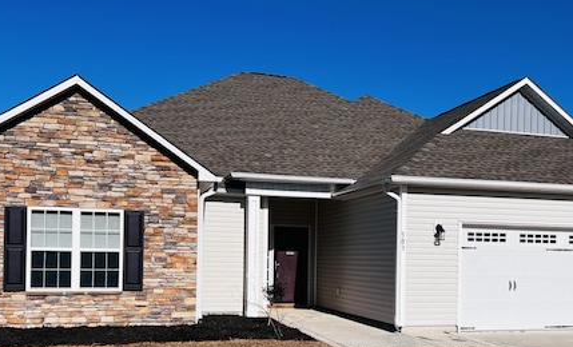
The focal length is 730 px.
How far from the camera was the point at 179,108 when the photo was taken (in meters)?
21.0

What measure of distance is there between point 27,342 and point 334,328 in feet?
18.7

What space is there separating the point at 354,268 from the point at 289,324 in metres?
2.38

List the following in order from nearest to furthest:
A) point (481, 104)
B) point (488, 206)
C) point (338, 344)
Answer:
point (338, 344) < point (488, 206) < point (481, 104)

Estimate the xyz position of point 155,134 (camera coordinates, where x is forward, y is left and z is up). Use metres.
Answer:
(13.87, 2.45, 0.74)

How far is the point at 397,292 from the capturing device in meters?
13.9

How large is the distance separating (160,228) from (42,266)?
7.18 feet

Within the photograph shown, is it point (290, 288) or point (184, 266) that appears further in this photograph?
point (290, 288)

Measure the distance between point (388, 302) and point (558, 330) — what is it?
376 cm

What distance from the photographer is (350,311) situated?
1659cm

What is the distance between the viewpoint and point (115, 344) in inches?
463

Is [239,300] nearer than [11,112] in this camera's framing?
No

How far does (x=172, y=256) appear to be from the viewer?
45.9ft

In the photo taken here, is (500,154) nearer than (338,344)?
No

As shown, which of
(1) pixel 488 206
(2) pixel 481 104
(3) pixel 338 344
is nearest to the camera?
(3) pixel 338 344

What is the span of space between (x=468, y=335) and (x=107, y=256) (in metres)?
6.97

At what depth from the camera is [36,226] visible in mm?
13272

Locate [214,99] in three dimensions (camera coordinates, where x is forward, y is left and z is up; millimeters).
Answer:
(21708, 2114, 2180)

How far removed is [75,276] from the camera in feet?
43.9

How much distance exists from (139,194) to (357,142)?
291 inches

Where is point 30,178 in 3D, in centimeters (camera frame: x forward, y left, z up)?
(1338, 460, -9)

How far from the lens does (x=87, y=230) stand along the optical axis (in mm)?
13473

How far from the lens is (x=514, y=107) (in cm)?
1735
